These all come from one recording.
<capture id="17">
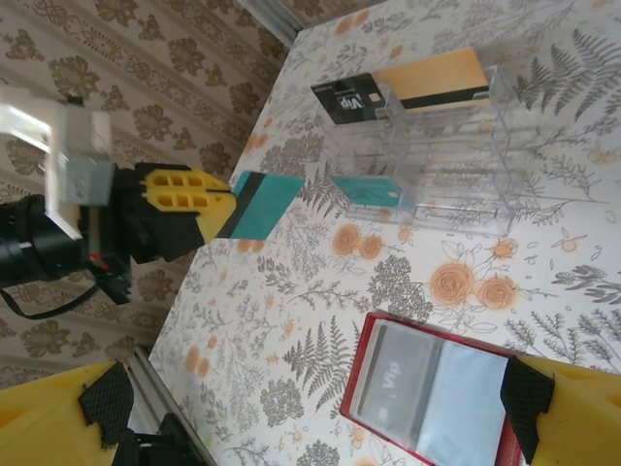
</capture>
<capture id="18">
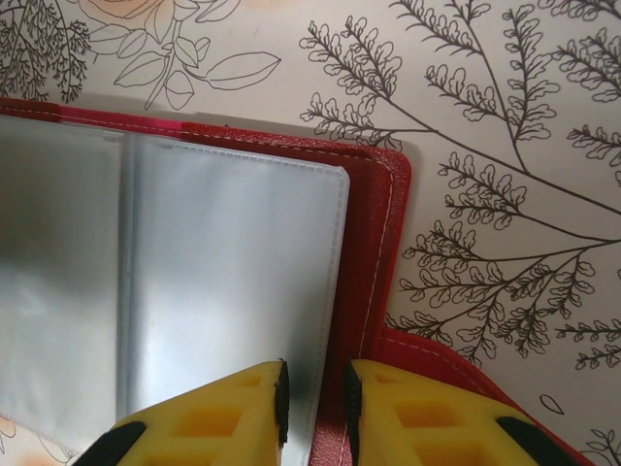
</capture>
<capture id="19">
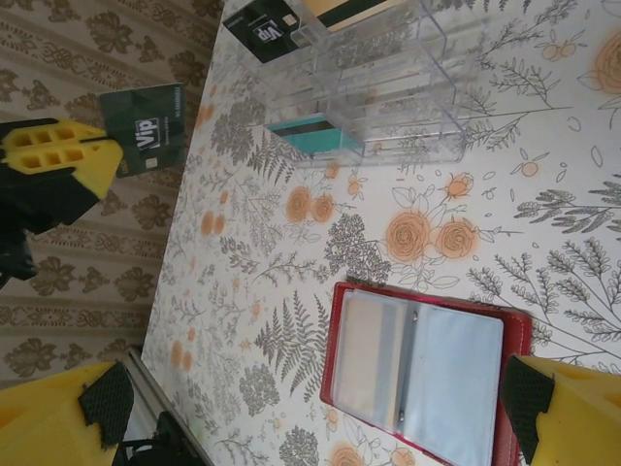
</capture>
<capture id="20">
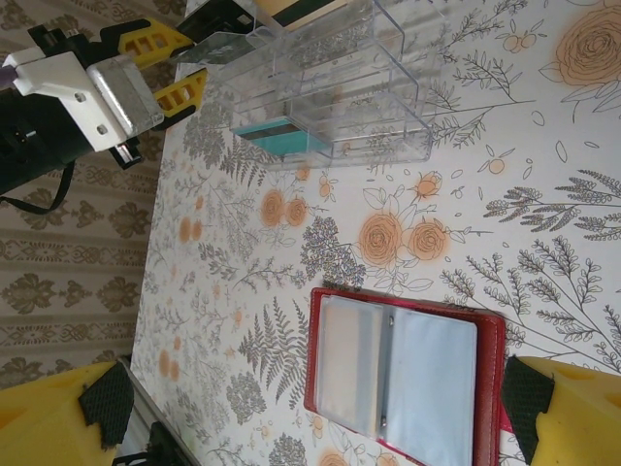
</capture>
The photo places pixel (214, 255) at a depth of 19 in.
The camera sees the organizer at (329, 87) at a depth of 14 in.
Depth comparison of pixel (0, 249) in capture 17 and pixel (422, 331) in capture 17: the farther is pixel (422, 331) in capture 17.
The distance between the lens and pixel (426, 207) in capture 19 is 11 in.
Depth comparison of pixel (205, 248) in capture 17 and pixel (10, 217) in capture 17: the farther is pixel (205, 248) in capture 17.
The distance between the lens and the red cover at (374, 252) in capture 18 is 3 in.
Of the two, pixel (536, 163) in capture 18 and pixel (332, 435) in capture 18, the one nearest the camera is pixel (536, 163) in capture 18.
